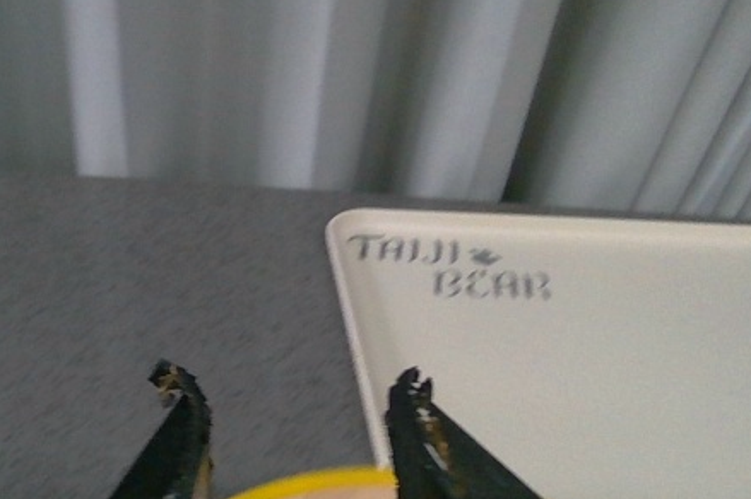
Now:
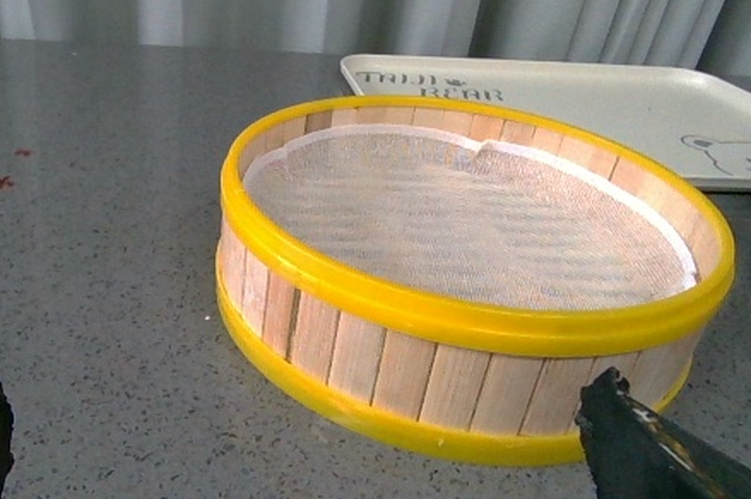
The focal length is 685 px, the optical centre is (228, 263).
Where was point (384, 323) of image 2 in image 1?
out of view
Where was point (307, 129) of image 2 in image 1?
out of view
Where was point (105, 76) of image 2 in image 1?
[6, 244]
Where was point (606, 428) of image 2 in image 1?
on the gripper
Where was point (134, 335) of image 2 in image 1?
out of view
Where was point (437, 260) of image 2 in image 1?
out of view
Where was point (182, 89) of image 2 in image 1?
[102, 278]
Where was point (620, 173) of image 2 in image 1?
out of view
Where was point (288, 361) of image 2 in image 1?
out of view
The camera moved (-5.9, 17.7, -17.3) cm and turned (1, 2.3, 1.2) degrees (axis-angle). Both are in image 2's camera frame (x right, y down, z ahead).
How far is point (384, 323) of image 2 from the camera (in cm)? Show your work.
Match in image 1: out of view, so can't triangulate
Depth by eye ≈ 23.4 cm
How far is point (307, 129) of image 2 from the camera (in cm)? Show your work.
Match in image 1: out of view, so can't triangulate
Depth by eye ≈ 38.7 cm
